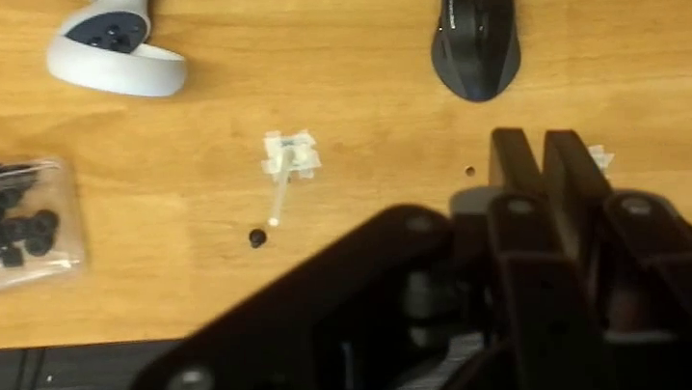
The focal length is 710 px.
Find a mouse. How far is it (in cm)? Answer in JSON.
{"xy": [477, 38], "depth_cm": 55.0}
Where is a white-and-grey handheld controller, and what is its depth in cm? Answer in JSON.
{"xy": [116, 8], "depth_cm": 51.7}
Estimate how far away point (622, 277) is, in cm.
12.2
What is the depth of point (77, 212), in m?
0.607
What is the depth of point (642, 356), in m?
0.093
